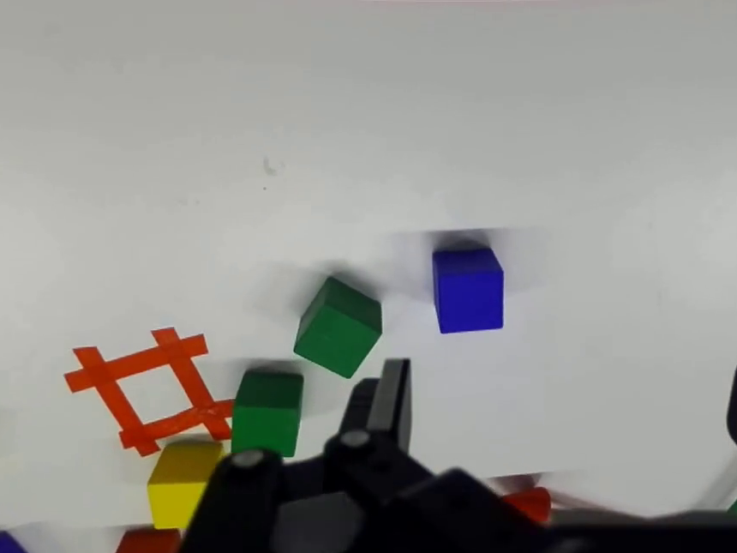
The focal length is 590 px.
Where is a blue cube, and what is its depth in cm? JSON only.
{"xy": [469, 291], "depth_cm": 43.9}
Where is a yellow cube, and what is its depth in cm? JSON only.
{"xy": [187, 484], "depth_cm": 47.7}
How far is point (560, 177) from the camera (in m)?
0.463
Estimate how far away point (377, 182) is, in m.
0.444
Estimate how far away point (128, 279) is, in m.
0.450
